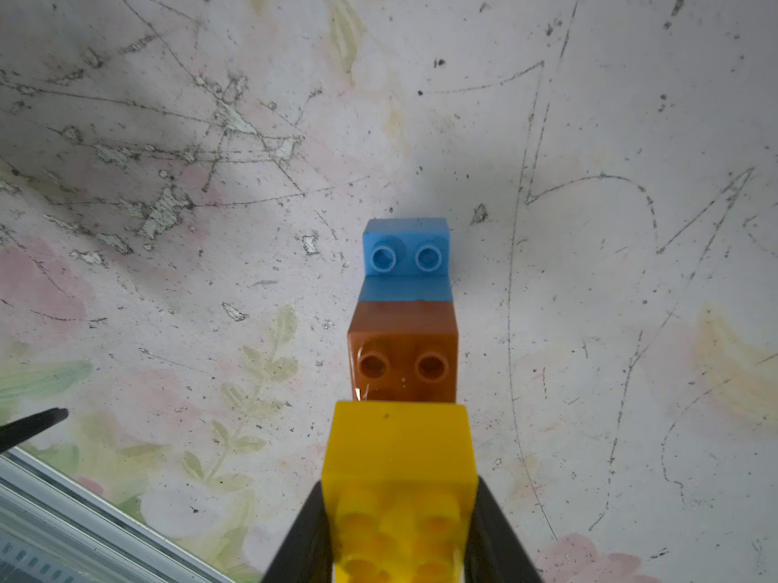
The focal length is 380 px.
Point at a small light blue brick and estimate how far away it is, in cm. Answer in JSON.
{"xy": [406, 245], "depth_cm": 13.4}
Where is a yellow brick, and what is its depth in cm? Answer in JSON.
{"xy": [399, 463], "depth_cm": 7.8}
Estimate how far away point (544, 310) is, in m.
0.205
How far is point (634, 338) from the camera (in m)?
0.208
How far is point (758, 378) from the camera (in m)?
0.213
